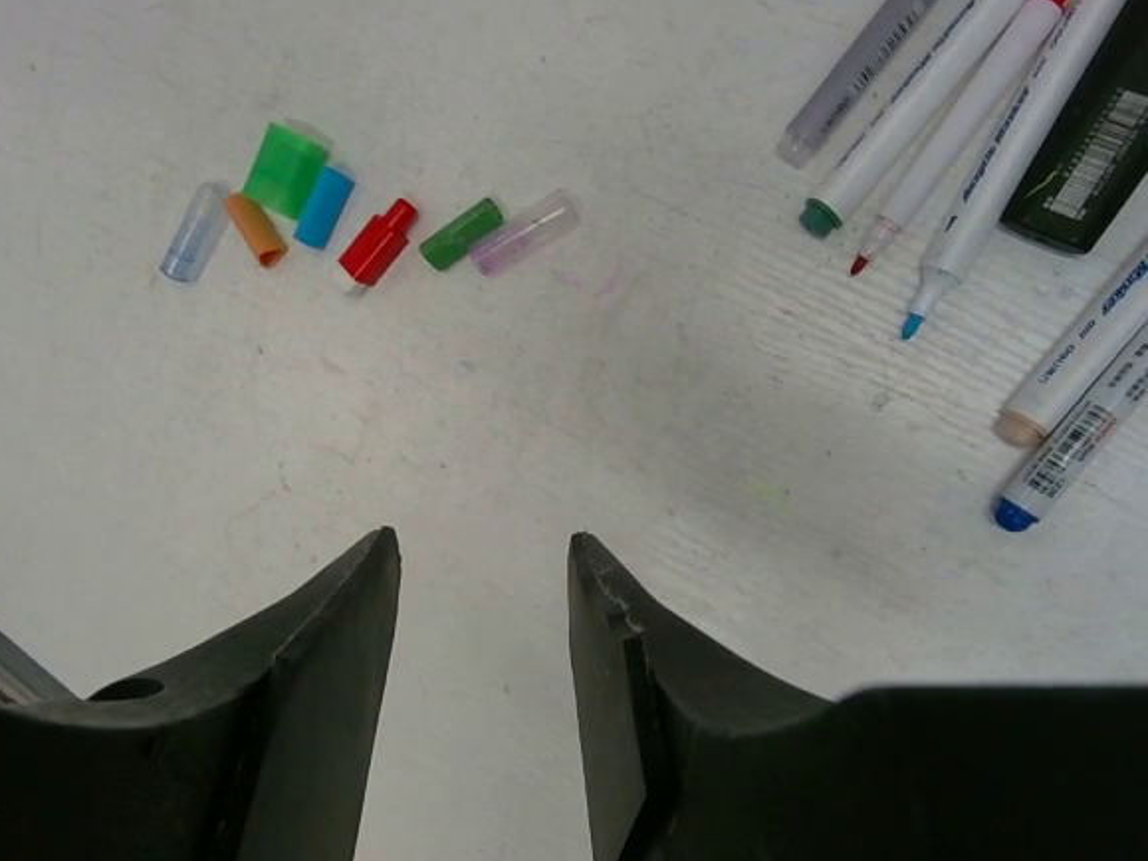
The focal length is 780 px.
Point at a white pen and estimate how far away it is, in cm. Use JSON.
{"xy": [960, 239], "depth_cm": 21.7}
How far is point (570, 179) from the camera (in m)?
0.269
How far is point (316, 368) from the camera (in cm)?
31.4
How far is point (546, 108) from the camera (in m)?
0.271
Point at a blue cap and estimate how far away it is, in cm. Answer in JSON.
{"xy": [336, 185], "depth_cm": 29.7}
